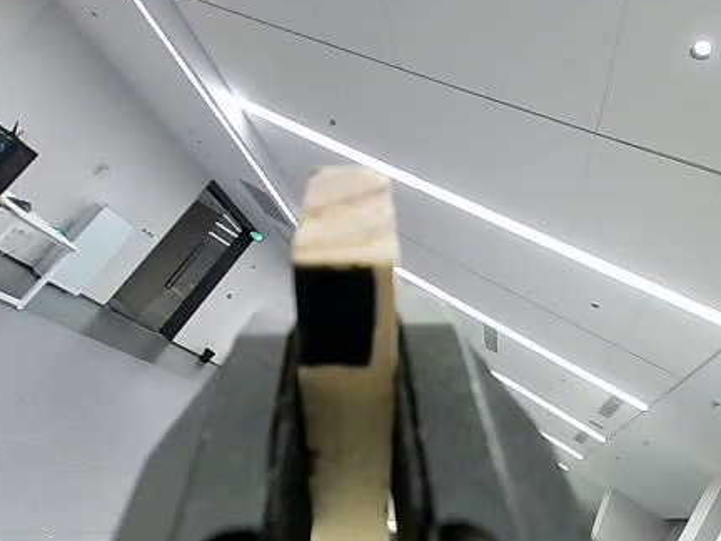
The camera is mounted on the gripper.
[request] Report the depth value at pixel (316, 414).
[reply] 72 millimeters
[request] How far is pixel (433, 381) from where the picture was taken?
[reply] 69 millimeters
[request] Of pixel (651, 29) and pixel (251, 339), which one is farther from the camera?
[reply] pixel (651, 29)
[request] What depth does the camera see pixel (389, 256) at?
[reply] 67 millimeters
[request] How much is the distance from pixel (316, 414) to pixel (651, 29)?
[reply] 2257 millimeters
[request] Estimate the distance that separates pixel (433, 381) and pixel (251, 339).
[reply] 30 millimeters
